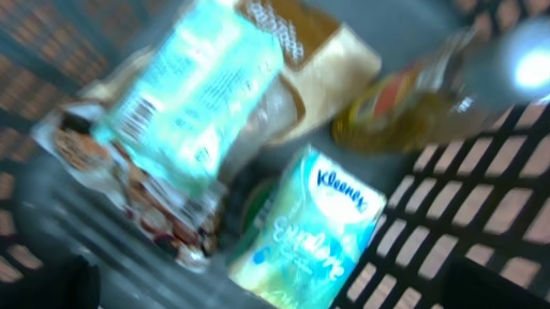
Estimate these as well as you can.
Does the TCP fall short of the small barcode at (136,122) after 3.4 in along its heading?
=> yes
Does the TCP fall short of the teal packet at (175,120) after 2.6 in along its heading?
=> yes
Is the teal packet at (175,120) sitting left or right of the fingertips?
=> left
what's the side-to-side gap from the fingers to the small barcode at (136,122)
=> 7.3 cm left
